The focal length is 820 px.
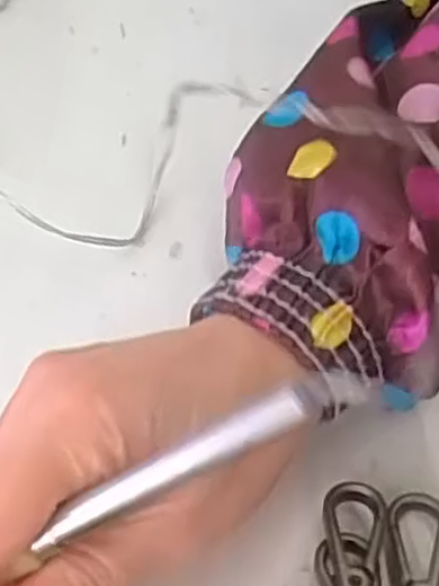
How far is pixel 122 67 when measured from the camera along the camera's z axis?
37.5 centimetres

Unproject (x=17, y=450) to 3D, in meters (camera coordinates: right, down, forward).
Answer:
(-0.047, 0.036, 0.191)

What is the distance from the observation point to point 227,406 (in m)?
0.211

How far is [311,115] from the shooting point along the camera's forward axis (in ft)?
0.860

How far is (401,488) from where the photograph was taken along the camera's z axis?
0.271 m

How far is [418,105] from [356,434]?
0.366 feet

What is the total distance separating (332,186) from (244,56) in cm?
15.3

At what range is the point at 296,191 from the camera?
0.251 metres

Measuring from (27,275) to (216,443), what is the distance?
0.163 m

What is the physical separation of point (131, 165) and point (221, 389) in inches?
6.08

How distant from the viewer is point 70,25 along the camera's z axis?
1.284 ft

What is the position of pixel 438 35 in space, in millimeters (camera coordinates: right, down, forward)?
(77, -92, 289)

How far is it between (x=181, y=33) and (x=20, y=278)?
150 millimetres

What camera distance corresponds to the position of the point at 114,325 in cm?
31.3

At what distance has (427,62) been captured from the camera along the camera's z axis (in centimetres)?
28.4

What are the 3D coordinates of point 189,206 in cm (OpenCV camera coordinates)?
(-1.2, -3.5, 32.7)

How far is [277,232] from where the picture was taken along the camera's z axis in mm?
257
